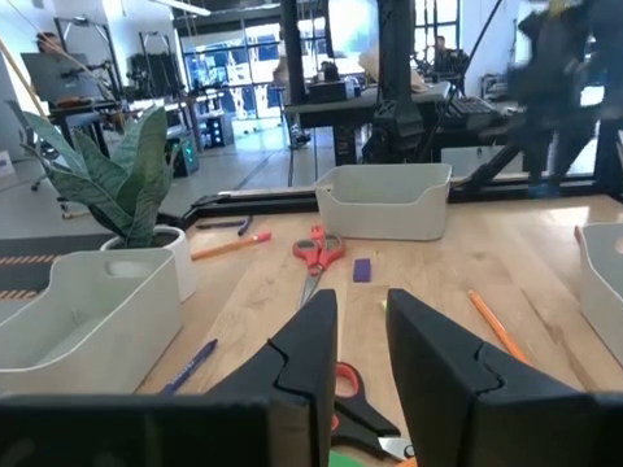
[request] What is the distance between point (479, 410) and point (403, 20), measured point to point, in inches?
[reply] About 27.5 inches.
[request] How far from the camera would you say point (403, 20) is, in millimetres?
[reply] 646 millimetres, roughly.
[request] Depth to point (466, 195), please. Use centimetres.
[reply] Looks like 72.2 centimetres.
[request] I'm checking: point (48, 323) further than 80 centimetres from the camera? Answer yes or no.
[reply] no
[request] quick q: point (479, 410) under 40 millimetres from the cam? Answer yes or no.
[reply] no
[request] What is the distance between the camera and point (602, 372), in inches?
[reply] That's 12.4 inches.
